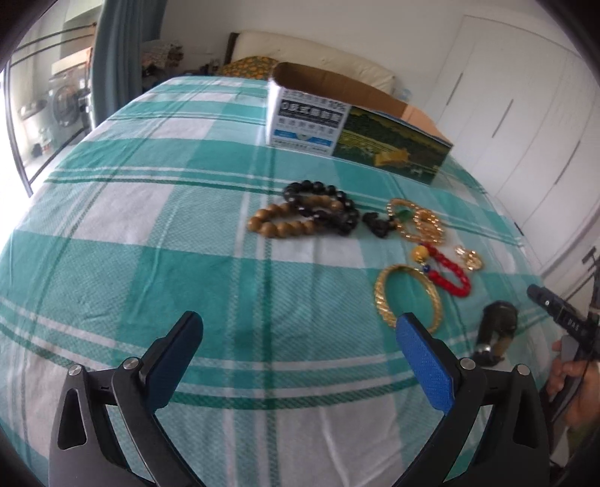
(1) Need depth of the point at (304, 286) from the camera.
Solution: roughly 15.4 cm
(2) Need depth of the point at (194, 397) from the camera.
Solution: roughly 9.1 cm
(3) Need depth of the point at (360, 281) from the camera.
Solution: roughly 16.8 cm
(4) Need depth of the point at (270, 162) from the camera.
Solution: roughly 24.4 cm
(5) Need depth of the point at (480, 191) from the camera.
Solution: roughly 44.1 cm
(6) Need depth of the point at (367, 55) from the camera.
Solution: roughly 172.8 cm
